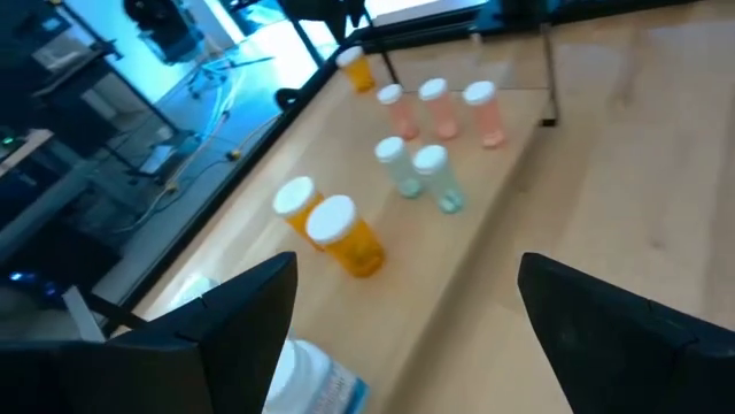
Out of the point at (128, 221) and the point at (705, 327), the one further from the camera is the point at (128, 221).
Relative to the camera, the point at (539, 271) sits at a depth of 95 mm.
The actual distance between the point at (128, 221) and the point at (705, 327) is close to 3449 mm.
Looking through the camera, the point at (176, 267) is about 570 mm away.
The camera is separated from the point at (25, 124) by 2617 mm.
